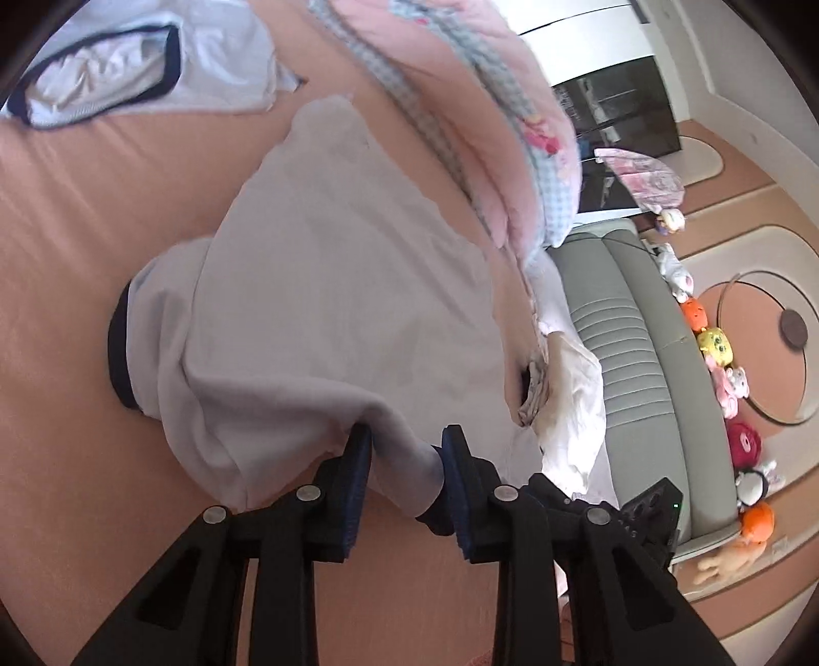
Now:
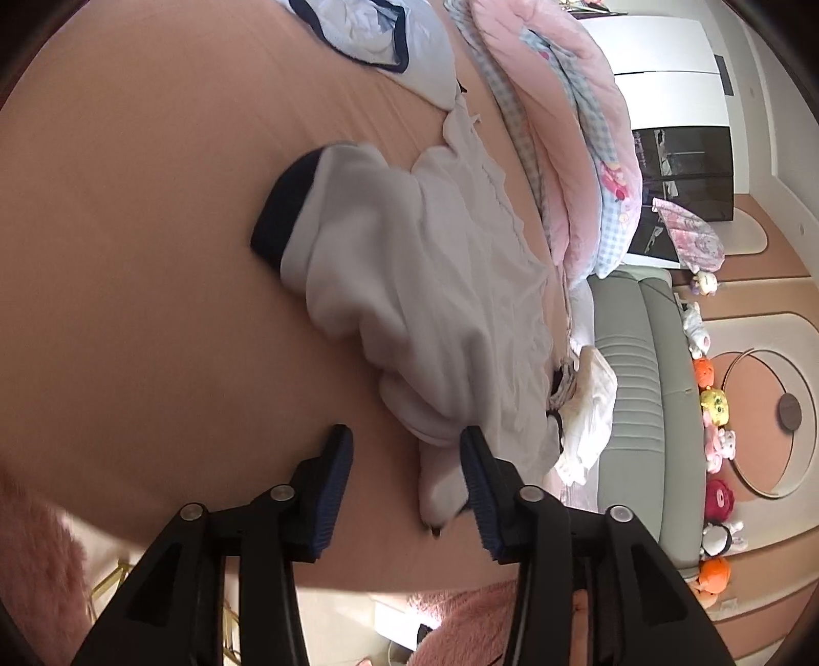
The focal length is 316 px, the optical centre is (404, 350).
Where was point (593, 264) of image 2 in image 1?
[541, 234]
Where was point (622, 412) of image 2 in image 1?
[618, 383]
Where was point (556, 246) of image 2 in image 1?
[494, 226]
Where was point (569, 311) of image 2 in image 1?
[531, 292]
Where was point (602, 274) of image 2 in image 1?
[556, 243]
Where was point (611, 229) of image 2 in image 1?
[552, 190]
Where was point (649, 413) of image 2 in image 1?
[647, 376]
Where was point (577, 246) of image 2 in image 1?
[517, 219]
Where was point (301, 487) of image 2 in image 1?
on the gripper
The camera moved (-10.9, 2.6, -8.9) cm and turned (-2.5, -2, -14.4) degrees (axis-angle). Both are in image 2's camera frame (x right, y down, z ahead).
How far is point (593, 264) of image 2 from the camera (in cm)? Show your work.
Same point in image 1: (541, 234)
Lens distortion: too large to triangulate
Depth by eye: about 80.2 cm
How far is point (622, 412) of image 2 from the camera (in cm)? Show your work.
Same point in image 1: (618, 383)
Lens distortion: too large to triangulate
Depth by eye: about 100.4 cm
